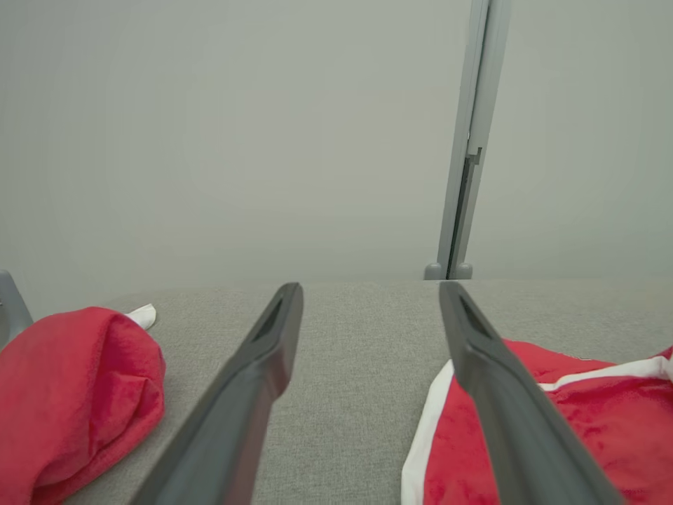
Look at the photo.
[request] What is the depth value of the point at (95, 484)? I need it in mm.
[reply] Around 221 millimeters
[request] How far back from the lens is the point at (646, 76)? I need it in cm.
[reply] Around 60.8 centimeters
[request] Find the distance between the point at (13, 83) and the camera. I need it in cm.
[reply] Around 64.6 centimeters
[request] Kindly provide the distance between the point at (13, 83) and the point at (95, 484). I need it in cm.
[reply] Around 73.5 centimeters
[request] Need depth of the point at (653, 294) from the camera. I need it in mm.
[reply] Around 407 millimeters
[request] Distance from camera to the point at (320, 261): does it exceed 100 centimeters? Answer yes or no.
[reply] No
